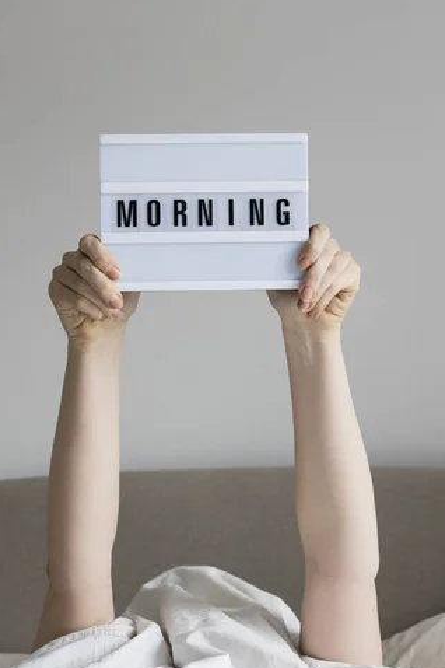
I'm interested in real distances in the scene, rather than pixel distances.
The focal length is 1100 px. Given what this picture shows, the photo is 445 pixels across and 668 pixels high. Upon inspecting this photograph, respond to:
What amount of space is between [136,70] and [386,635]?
3.83 ft

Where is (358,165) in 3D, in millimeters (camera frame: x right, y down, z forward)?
(265, -326, 2144)

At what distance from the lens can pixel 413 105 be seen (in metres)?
2.14

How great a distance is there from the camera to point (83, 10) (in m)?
2.16

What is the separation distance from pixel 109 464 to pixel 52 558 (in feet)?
0.48

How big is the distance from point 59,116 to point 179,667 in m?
1.23

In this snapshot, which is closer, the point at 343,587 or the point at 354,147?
the point at 343,587

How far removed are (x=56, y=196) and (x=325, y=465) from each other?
1007 millimetres

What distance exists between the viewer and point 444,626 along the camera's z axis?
5.77ft

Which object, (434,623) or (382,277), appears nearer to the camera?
(434,623)

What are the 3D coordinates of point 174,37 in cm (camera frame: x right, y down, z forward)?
(-9, -57, 215)

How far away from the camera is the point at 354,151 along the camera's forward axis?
214 centimetres

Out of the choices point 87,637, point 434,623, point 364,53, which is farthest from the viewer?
point 364,53

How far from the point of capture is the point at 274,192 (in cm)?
135

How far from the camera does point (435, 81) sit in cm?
213

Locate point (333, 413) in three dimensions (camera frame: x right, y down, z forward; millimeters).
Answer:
(140, 101, 1386)

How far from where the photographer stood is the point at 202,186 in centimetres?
134

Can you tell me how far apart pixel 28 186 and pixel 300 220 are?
0.97 m

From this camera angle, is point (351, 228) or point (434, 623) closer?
point (434, 623)

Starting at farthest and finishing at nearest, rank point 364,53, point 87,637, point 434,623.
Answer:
1. point 364,53
2. point 434,623
3. point 87,637

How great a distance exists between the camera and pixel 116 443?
145cm

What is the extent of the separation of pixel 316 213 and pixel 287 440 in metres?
0.45

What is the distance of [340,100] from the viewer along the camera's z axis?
2142 mm
